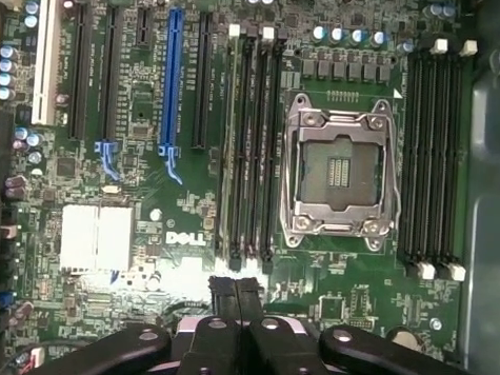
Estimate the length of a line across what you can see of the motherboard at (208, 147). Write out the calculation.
Actual span: about 30.3 cm
Opposite edges: (13, 143), (466, 154)
Apparent span = sqrt((466 - 13)^2 + (154 - 143)^2) = 453 px
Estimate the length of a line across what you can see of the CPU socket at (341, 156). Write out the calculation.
Actual span: about 8.3 cm
Opposite edges: (338, 235), (343, 111)
Apparent span = sqrt((343 - 338)^2 + (235 - 111)^2) = 124 px
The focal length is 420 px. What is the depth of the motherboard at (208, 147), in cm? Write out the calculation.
Distance = focal length * actual span / apparent span = 420 * 30.3 / 453 = 28.1 cm
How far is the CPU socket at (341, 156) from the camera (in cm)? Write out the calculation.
Distance = focal length * actual span / apparent span = 420 * 8.3 / 124 = 28.1 cm
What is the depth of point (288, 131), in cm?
27.9
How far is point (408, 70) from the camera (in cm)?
28.3
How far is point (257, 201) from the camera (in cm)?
27.8
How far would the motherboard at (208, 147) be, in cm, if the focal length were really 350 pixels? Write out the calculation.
Distance = focal length * actual span / apparent span = 350 * 30.3 / 453 = 23.4 cm
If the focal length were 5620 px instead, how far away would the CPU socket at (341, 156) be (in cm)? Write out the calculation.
Distance = focal length * actual span / apparent span = 5620 * 8.3 / 124 = 376.2 cm
